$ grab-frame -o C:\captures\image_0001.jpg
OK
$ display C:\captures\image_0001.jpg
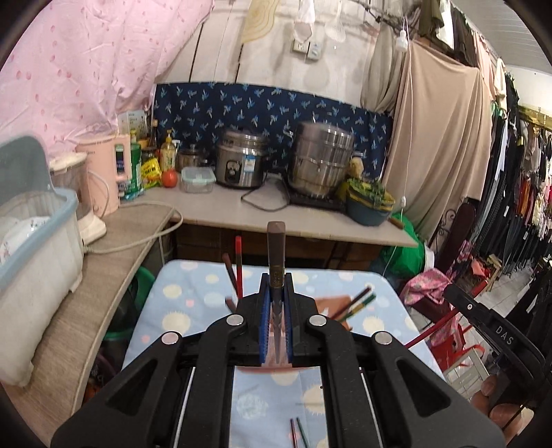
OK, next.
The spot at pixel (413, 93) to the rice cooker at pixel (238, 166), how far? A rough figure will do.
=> Close to 1109 millimetres.
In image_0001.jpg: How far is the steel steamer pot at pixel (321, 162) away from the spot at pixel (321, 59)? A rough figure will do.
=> It comes to 782 millimetres.
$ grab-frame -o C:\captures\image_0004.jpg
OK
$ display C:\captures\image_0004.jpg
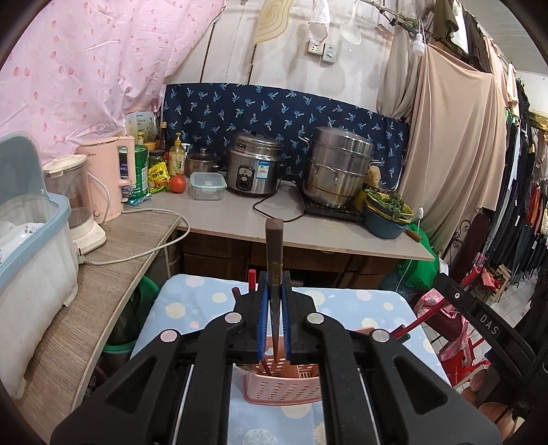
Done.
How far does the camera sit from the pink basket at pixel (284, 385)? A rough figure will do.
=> Depth: 201 millimetres.
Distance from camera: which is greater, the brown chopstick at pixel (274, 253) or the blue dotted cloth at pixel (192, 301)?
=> The blue dotted cloth is the farther one.
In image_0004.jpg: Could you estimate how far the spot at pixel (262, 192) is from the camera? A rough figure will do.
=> Its depth is about 924 millimetres.
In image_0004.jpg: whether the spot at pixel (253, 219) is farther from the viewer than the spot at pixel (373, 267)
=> no
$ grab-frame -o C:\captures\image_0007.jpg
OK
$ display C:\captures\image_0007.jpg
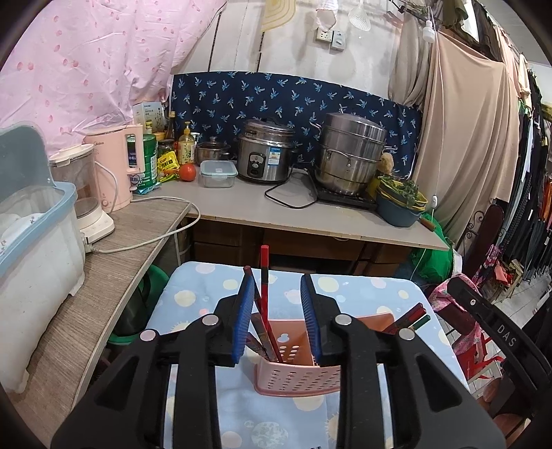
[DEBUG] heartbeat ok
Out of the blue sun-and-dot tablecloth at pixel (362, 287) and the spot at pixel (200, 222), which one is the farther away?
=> The farther one is the spot at pixel (200, 222).
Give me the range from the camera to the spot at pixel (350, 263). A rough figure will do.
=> Looks like 925 millimetres.
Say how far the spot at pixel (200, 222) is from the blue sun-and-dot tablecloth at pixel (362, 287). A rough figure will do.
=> Approximately 600 millimetres.
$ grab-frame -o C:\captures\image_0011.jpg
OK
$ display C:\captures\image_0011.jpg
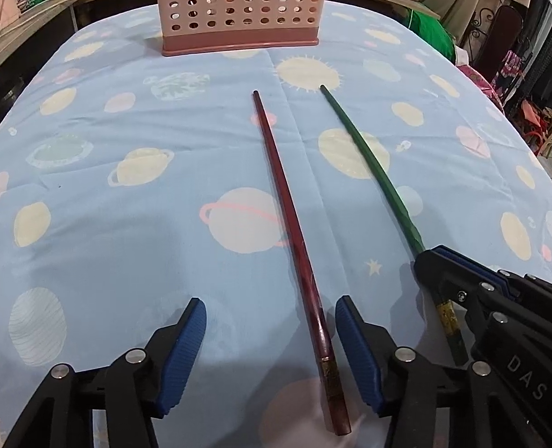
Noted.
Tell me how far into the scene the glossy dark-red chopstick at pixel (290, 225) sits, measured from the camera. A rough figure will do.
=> About 148 millimetres.
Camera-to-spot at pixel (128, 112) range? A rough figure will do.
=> The depth is 188 millimetres.
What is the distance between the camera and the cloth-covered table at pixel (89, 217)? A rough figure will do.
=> I'd say 139 millimetres.
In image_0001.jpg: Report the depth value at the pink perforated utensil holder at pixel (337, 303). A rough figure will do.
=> Roughly 336 millimetres.
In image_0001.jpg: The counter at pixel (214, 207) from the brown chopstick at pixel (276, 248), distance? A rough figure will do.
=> Close to 725 millimetres.
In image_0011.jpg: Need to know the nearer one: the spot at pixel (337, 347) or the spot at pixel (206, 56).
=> the spot at pixel (337, 347)
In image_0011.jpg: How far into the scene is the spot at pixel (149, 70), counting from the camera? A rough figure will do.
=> It's roughly 224 millimetres from the lens.
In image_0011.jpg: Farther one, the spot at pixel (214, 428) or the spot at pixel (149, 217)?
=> The spot at pixel (149, 217) is further.
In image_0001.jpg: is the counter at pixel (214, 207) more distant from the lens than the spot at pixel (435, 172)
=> no
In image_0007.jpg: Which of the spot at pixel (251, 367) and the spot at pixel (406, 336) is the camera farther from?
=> The spot at pixel (251, 367) is the more distant one.
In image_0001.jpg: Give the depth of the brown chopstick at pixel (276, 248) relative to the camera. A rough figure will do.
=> The depth is 93 millimetres.
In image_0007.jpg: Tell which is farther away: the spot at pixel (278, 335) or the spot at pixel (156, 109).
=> The more distant is the spot at pixel (156, 109).
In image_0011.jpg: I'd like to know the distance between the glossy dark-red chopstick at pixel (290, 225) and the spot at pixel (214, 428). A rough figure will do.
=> Just about 109 millimetres.
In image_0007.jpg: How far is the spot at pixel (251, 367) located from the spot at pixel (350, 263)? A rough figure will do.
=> ~737 millimetres
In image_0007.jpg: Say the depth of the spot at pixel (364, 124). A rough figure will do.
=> Depth: 693 millimetres.
